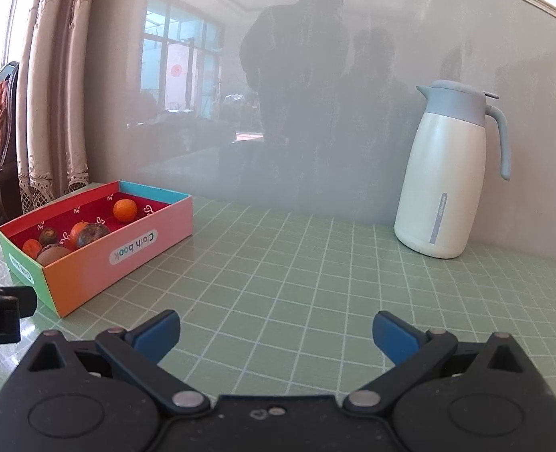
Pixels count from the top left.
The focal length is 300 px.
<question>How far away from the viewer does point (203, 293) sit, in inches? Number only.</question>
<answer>12</answer>
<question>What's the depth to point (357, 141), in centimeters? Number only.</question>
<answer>53</answer>
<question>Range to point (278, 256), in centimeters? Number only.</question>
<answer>39</answer>
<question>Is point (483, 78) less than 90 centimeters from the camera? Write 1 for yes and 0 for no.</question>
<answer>1</answer>
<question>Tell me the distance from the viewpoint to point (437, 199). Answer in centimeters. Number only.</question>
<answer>39</answer>
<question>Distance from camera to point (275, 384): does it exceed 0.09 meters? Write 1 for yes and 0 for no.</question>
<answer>1</answer>
